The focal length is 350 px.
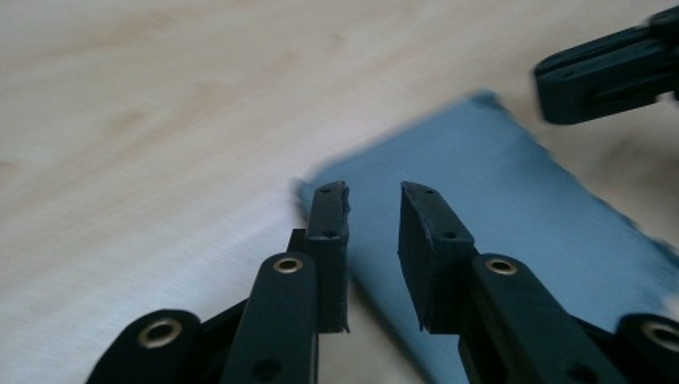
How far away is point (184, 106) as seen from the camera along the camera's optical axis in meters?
0.162

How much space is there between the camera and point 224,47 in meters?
0.188

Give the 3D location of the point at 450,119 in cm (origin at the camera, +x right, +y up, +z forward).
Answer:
(5.7, 3.8, 17.9)

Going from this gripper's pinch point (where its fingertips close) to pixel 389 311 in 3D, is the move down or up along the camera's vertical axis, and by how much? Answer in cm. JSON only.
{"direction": "down", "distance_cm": 3.4}

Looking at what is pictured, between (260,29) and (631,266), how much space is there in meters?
0.219

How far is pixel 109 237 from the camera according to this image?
0.125 m

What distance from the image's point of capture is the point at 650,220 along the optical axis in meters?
0.165

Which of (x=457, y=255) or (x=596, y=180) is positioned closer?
(x=457, y=255)

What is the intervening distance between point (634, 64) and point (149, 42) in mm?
219

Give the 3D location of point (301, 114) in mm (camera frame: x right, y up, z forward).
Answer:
(-18, 38, 170)

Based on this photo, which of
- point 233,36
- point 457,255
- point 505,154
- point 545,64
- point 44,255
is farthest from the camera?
point 233,36

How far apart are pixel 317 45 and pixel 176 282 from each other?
0.482 feet

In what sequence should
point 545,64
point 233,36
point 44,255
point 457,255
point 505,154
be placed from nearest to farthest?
1. point 457,255
2. point 44,255
3. point 545,64
4. point 505,154
5. point 233,36

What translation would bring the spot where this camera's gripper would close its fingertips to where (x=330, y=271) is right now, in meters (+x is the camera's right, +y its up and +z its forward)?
(-0.012, -0.009, -0.039)

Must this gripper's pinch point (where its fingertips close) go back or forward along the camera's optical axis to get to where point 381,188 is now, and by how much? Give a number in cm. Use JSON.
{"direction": "forward", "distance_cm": 3.5}

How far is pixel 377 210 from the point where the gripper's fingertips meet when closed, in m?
0.027

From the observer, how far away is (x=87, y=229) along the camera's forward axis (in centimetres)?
12.5

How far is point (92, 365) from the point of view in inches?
4.09

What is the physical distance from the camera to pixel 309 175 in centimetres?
15.2

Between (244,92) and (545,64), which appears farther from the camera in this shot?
(244,92)

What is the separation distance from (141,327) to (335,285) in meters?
0.037

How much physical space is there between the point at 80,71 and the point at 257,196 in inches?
4.33

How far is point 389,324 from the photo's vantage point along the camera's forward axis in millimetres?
122

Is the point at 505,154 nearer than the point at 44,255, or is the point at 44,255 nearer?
the point at 44,255

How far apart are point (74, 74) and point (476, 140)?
7.73 inches

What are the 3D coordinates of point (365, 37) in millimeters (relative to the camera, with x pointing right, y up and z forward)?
(16, 94, 210)

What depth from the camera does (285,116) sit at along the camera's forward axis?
0.167 meters
